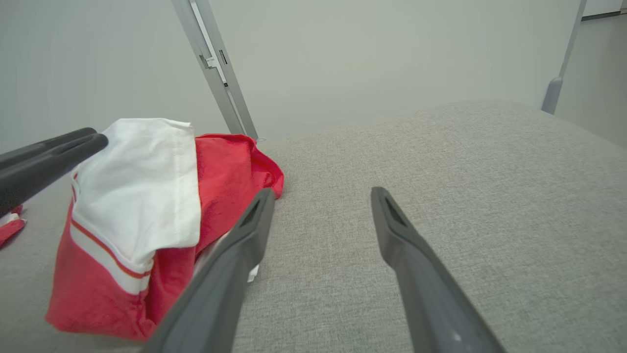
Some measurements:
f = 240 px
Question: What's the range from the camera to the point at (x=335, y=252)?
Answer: about 20.3 centimeters

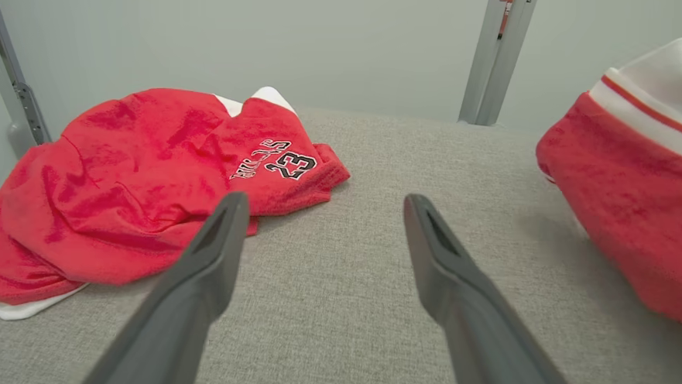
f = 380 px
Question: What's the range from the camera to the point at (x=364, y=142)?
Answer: about 37.8 centimeters

